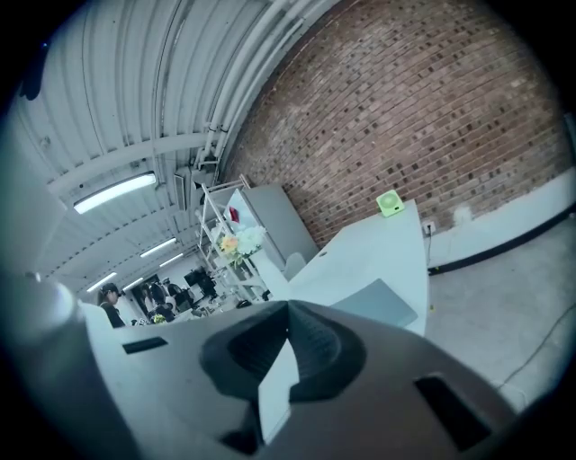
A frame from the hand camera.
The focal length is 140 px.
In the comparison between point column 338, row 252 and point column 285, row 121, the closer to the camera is point column 338, row 252.
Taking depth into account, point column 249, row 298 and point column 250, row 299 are 0.02 m apart.
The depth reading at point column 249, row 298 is 2.26 m.
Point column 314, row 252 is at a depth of 1.54 m.
